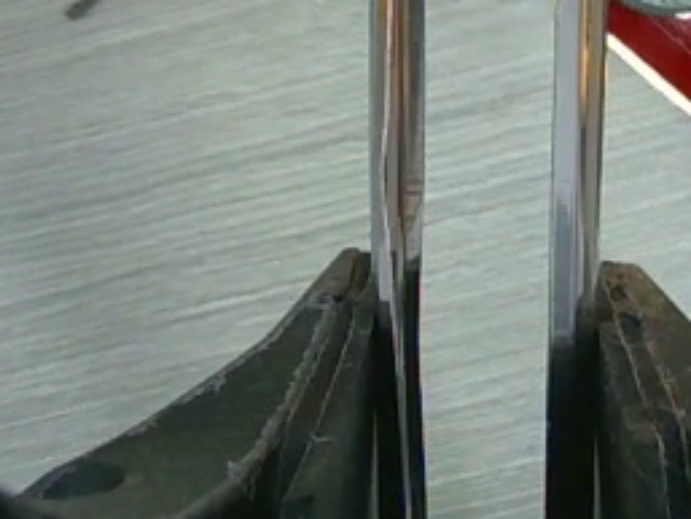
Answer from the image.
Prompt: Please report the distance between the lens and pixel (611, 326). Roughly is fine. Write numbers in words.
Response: eleven centimetres

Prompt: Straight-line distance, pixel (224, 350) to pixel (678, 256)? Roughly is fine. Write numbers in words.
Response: fourteen centimetres

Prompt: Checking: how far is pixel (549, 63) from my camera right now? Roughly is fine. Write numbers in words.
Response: twenty-seven centimetres

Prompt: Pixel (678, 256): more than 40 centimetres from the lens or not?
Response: no

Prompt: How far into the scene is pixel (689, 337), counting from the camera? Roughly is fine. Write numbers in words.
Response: ten centimetres

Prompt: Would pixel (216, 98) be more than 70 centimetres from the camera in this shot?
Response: no

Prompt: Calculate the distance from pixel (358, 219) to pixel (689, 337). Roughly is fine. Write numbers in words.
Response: twenty centimetres

